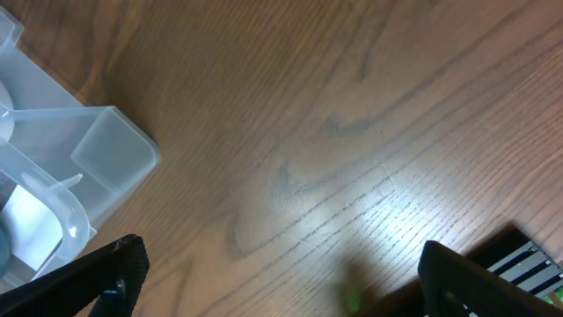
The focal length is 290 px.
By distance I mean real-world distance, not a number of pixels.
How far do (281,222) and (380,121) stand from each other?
0.138 meters

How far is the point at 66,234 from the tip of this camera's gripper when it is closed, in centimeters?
14.3

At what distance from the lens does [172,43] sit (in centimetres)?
25.0

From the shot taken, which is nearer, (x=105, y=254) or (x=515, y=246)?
(x=105, y=254)

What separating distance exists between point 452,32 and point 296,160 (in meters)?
0.165

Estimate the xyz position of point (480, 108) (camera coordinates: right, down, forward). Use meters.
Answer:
(0.170, -0.041, 0.238)

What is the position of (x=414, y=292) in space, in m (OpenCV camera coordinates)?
(0.145, 0.145, 0.302)

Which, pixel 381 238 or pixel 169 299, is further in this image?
pixel 169 299

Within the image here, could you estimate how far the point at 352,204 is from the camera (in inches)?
10.97

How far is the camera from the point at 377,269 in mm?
298

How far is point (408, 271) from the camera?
11.63 inches

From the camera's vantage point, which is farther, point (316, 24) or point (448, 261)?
point (316, 24)

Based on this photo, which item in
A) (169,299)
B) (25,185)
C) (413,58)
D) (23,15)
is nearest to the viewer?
(25,185)

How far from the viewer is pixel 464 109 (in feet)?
0.787

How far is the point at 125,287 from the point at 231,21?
217 mm

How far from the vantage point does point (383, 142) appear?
256mm

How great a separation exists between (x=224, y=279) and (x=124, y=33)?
0.890ft

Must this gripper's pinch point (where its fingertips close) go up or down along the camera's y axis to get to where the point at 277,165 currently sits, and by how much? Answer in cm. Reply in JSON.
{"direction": "up", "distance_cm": 2.7}

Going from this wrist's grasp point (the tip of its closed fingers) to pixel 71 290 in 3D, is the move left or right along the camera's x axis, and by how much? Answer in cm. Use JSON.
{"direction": "left", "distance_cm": 4.7}

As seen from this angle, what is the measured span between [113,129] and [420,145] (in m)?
0.291

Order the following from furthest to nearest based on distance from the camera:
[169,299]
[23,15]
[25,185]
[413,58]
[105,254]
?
[169,299], [23,15], [413,58], [25,185], [105,254]

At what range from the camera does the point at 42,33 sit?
10.20 inches

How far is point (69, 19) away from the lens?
25.3cm

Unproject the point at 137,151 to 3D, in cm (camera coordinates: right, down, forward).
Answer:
(-14.0, -0.5, 28.3)

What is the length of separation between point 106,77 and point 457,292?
304 mm

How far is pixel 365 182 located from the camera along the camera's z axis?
0.886 ft

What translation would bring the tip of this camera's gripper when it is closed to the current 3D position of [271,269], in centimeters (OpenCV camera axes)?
(-0.8, 8.9, 21.9)
